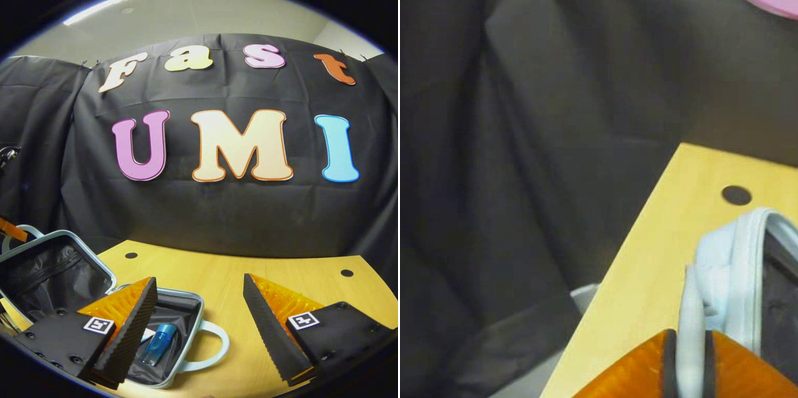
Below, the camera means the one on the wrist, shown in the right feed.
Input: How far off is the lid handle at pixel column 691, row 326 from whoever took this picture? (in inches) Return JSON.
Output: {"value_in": 5.0}
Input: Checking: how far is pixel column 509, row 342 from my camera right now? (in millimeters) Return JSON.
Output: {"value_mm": 866}
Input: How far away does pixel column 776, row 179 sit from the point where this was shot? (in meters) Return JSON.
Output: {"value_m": 0.565}
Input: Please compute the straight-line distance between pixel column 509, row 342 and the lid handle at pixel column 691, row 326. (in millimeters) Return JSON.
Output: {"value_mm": 897}
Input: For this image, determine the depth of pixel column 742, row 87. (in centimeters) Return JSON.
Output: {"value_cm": 52.4}
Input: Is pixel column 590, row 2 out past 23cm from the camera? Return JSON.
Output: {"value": true}
